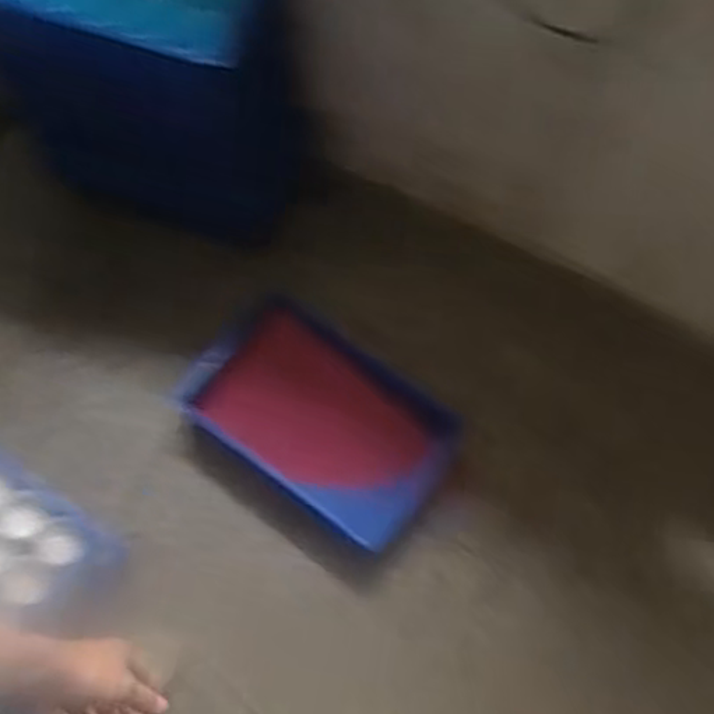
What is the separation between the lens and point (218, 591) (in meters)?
1.35

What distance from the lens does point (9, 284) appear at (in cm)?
160.0

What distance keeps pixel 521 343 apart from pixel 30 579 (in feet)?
2.98

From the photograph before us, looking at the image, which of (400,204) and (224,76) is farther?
(400,204)

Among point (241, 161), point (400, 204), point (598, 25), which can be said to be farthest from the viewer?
point (400, 204)

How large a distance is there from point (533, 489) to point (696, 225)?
49.6cm

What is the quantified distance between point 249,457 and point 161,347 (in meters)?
0.29

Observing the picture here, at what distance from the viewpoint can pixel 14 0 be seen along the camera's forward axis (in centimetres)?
119.3

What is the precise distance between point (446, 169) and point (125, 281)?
2.020 ft

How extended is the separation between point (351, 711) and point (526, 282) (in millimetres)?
791

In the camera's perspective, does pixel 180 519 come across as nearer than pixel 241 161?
No

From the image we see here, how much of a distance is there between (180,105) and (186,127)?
4.0 centimetres

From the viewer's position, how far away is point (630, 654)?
1.37m

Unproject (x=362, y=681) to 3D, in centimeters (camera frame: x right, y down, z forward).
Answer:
(0.9, 49.7, 128.8)

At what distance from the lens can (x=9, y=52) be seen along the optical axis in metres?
1.30

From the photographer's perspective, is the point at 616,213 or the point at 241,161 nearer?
the point at 241,161

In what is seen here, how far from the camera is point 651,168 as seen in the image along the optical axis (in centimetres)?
133.9

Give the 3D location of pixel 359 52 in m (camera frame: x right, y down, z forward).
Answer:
(0.003, -0.461, 1.350)

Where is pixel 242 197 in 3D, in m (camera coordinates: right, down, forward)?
(-0.179, -0.245, 1.353)

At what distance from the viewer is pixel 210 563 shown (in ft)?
4.53

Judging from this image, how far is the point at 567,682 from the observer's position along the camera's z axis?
1.35m

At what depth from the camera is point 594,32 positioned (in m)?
1.11

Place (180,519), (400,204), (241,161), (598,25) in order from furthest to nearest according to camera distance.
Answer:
(400,204), (180,519), (241,161), (598,25)
